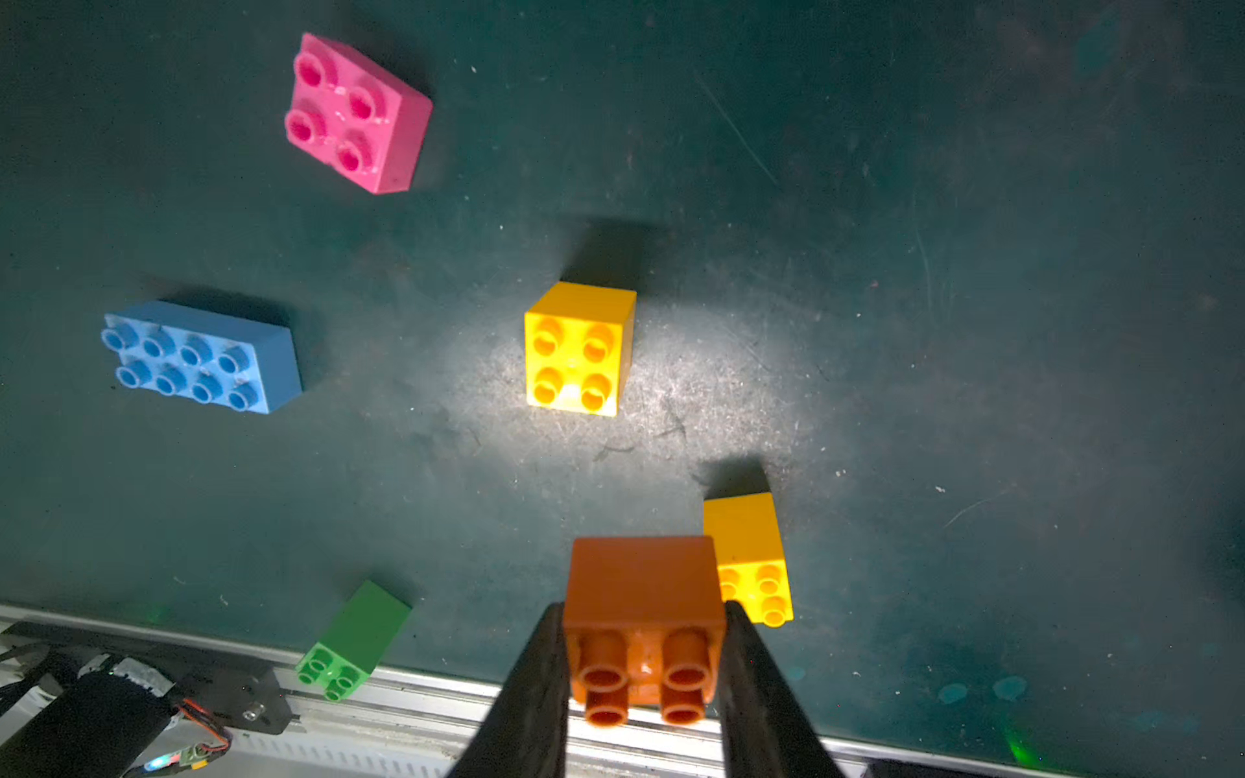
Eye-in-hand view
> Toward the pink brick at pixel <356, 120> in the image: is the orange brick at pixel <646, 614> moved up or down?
up
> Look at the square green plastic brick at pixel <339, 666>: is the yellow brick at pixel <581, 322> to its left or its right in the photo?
right
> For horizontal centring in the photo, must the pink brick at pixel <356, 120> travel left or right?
right
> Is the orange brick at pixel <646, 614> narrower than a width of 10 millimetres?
no
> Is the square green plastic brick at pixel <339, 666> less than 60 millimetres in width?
yes
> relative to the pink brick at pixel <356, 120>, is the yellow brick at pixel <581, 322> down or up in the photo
down
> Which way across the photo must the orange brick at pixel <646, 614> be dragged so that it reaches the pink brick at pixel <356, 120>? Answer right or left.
left
